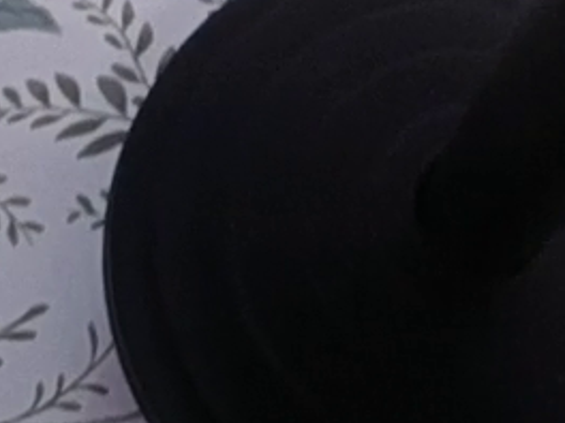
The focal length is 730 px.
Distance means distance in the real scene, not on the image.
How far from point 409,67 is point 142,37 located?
0.05m

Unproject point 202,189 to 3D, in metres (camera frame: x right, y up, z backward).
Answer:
(-0.012, 0.003, -0.106)

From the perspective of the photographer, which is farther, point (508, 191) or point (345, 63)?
point (345, 63)

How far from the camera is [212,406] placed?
3.89 inches

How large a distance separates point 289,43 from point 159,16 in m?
0.04

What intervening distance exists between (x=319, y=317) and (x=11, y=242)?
0.06 meters

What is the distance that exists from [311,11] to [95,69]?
4.3 cm

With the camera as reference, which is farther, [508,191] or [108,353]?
[108,353]

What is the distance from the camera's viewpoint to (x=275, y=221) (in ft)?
0.34

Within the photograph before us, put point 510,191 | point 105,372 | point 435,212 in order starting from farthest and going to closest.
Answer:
point 105,372, point 435,212, point 510,191

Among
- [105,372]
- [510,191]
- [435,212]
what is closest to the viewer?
[510,191]

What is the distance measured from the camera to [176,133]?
109mm

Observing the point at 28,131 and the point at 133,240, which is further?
the point at 28,131

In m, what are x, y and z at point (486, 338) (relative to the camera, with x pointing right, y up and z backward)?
(0.029, -0.018, -0.099)

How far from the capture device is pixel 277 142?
10.7 centimetres

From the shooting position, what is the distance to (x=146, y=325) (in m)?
0.10

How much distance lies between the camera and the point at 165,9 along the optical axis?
13.6 centimetres

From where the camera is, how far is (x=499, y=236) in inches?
3.37

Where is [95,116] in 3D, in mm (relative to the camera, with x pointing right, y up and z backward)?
(-34, 18, -129)

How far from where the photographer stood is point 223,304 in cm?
10.2

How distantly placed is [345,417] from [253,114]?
4.6cm

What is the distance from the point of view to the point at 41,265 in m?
0.12
